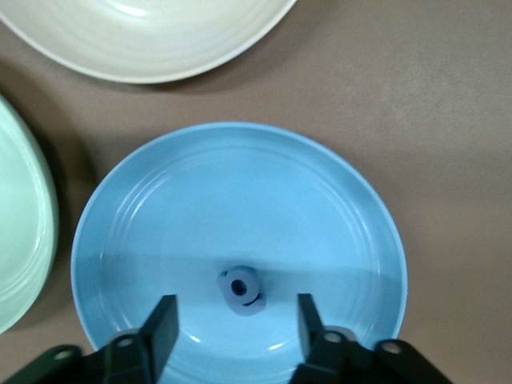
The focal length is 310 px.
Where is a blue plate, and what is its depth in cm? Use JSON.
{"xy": [320, 208], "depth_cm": 18.8}
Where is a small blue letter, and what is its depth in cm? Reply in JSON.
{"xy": [242, 289], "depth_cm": 20.1}
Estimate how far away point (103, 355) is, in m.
0.109
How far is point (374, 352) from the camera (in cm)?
10.4
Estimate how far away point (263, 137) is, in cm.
16.9
